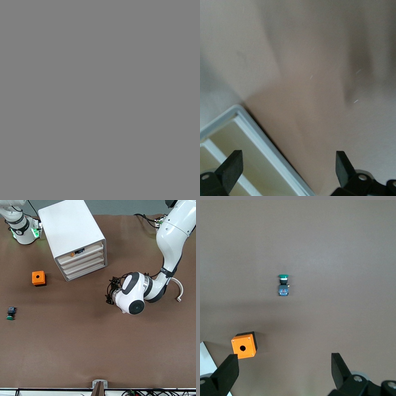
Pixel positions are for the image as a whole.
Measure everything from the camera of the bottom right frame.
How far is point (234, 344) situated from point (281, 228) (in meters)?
0.463

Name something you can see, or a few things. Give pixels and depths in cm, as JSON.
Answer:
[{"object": "button", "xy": [283, 285], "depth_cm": 58.5}, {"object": "orange cube", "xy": [244, 344], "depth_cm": 58.0}]

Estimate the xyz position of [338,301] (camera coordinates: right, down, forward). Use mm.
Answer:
(162, 14, 628)

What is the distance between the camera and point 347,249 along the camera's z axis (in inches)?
23.58

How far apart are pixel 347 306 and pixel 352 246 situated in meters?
0.233

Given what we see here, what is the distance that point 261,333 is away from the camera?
25.11 inches

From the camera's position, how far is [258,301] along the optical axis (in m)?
0.619

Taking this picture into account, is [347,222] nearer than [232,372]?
No

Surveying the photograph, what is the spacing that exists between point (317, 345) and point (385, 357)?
11.65 inches

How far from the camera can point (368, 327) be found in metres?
0.647

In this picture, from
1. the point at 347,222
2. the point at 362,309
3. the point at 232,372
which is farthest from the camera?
the point at 362,309

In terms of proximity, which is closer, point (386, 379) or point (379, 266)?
point (379, 266)

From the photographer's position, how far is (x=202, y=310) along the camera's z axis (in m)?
0.616

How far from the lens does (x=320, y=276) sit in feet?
2.005

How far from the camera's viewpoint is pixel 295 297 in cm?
62.1

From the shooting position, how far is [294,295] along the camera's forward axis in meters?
0.619

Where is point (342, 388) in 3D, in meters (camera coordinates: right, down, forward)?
(0.027, 0.056, 0.096)

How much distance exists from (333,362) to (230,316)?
1.871 ft
